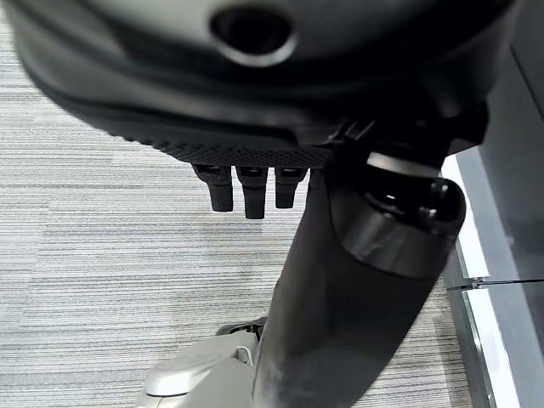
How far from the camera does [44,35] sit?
0.045 metres

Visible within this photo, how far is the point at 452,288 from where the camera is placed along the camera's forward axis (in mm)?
617

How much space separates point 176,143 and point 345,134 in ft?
0.151

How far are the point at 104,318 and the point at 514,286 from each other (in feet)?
2.708

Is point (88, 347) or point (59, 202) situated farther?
point (59, 202)

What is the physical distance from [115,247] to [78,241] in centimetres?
8.3

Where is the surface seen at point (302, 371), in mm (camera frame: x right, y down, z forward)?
(5, 46, 75)

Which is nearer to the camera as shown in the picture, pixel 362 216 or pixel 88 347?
pixel 362 216

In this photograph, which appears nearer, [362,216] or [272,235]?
[362,216]

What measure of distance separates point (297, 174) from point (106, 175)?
2.286ft

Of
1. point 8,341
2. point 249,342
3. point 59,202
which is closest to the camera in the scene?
point 249,342

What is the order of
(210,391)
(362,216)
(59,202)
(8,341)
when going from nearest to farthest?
(362,216), (210,391), (8,341), (59,202)

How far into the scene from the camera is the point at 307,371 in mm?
74

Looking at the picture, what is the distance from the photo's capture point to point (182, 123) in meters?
0.060

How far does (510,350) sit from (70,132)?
1.088 metres

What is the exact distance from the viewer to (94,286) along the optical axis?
56.6 cm

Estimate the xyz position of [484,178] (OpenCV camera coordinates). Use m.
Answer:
(0.432, -0.077, 0.555)

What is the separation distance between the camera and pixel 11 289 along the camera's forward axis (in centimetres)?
54.6

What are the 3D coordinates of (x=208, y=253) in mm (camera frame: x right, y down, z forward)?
(-180, 95, 613)

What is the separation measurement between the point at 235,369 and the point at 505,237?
1.846 ft

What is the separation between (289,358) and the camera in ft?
0.250

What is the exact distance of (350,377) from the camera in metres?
0.071

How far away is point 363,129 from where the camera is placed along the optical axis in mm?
61
